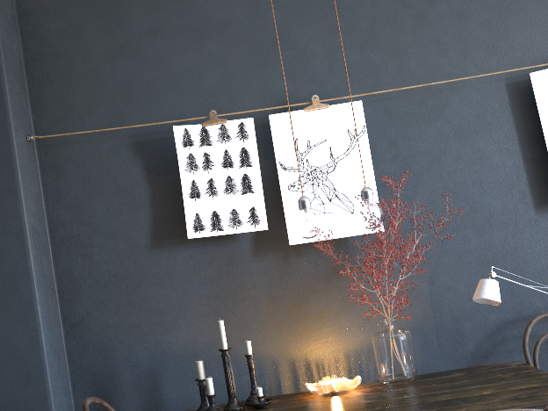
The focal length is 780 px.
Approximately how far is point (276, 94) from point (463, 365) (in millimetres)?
1620

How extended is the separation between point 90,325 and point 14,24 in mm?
1580

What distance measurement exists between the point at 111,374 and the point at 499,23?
2.60m

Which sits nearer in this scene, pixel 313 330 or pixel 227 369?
pixel 227 369

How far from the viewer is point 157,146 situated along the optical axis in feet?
12.8

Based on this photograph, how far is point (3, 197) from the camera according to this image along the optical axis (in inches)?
142

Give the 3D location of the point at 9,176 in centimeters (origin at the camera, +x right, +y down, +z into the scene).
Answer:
(-125, -14, 361)

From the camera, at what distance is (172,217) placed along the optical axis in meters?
3.89

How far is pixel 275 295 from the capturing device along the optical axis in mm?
3857

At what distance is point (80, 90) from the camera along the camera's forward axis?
3.94 meters

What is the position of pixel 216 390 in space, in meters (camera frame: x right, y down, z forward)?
(-0.29, 0.92, 3.83)

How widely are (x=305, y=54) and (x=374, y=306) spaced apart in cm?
131

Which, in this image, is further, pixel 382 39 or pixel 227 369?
pixel 382 39

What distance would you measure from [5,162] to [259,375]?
63.0 inches

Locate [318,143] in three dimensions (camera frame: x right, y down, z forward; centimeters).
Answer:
(21, -30, 381)

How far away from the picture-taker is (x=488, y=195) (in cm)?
388

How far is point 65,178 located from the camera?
391 cm

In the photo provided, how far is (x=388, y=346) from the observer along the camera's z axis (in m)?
3.51

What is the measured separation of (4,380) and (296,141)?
179 centimetres

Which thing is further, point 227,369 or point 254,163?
point 254,163

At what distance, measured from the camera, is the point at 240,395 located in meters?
3.82
